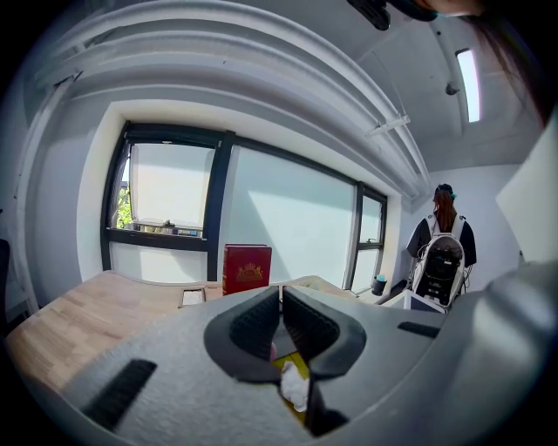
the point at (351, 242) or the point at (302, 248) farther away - the point at (351, 242)
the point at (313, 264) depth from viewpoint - 140 centimeters
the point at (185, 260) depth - 88 centimeters
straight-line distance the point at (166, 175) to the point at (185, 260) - 73 centimeters
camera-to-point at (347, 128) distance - 96 centimeters
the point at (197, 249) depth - 86 centimeters
